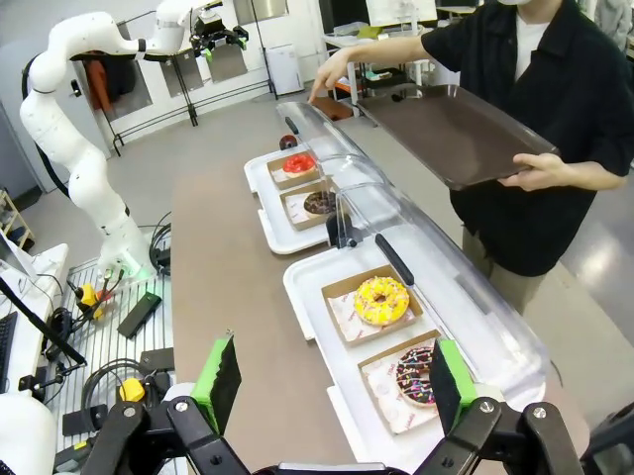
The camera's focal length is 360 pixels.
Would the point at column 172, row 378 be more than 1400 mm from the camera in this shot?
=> no
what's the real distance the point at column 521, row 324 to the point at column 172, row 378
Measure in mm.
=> 729
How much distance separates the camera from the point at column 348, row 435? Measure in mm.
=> 454
